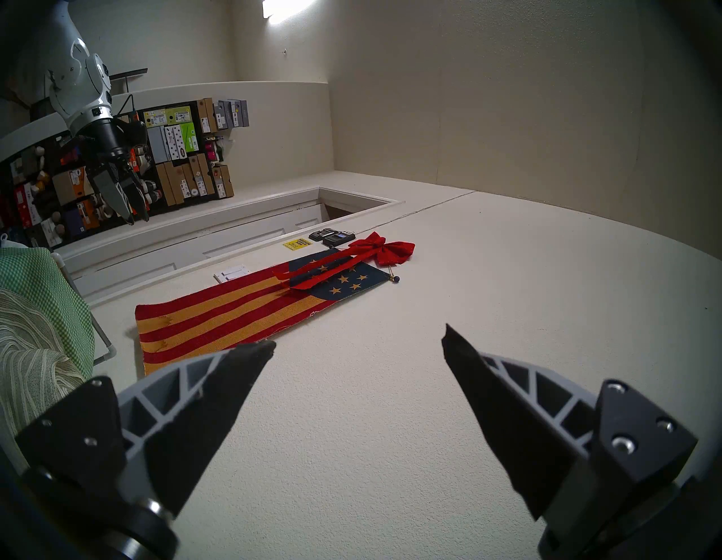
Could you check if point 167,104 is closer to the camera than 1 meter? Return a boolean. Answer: false
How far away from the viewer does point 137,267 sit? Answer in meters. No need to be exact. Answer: 1.5 meters
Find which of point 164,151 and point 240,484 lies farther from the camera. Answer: point 164,151
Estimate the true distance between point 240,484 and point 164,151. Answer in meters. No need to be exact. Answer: 2.1 meters
